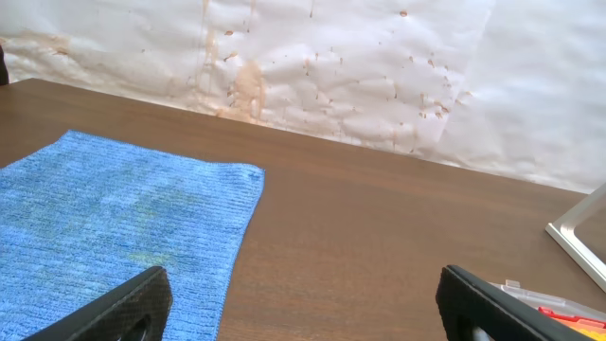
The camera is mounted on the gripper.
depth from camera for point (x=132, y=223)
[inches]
Roughly 13.0 inches.
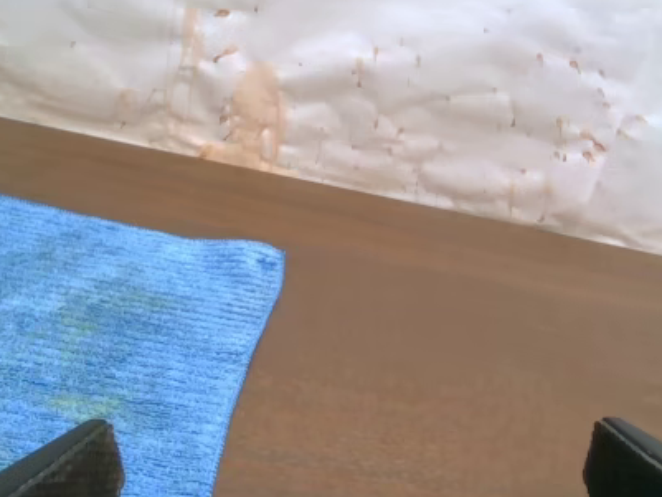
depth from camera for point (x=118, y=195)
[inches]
Roughly 20.0 inches.
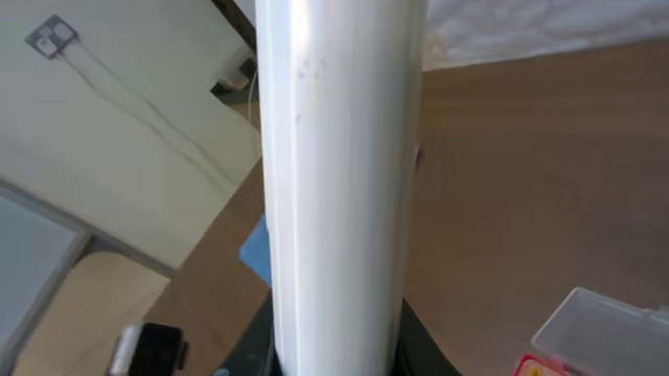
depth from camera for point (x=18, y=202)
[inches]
Roughly 48.4 inches.
